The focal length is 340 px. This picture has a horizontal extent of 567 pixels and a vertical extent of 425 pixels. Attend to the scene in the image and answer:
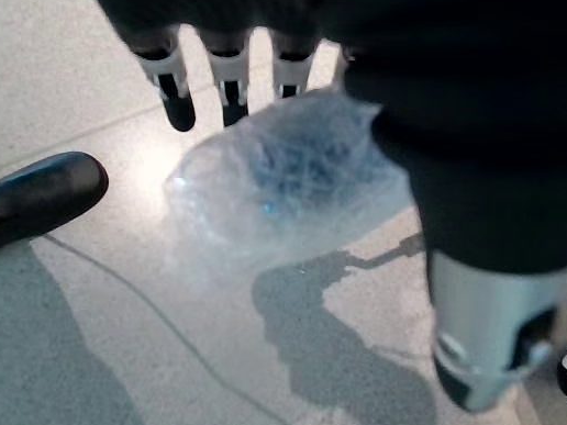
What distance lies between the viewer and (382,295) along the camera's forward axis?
0.45 metres

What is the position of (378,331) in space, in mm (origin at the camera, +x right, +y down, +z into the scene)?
(124, 155, 440)

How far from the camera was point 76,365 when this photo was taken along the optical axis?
369mm

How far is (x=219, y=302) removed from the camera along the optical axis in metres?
0.41

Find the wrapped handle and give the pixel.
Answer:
(288,182)

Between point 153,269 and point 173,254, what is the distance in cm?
2.9

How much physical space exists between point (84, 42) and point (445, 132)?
0.52 metres

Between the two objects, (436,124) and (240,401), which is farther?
(240,401)

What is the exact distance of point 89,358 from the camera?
373 millimetres

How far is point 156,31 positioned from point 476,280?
11.1 cm

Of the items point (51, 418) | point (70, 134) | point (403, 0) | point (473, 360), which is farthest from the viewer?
point (70, 134)

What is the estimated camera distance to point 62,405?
1.174ft

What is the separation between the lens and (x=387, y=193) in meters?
0.09

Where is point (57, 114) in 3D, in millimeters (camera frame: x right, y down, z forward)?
(-275, -118, 430)

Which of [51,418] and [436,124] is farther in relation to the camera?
[51,418]

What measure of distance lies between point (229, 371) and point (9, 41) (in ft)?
1.59

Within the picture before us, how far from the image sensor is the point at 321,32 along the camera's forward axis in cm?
7.5

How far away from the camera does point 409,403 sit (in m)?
0.43
